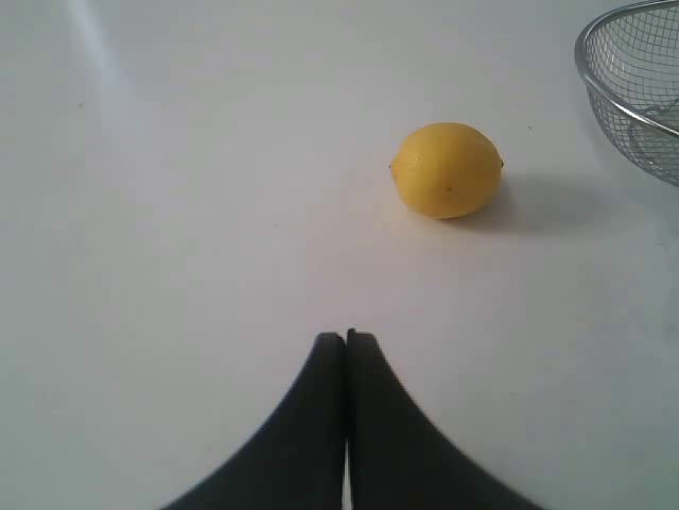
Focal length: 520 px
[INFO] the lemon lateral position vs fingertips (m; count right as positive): 0.057
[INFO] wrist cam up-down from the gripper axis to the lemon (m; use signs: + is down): -0.003
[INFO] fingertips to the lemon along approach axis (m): 0.173
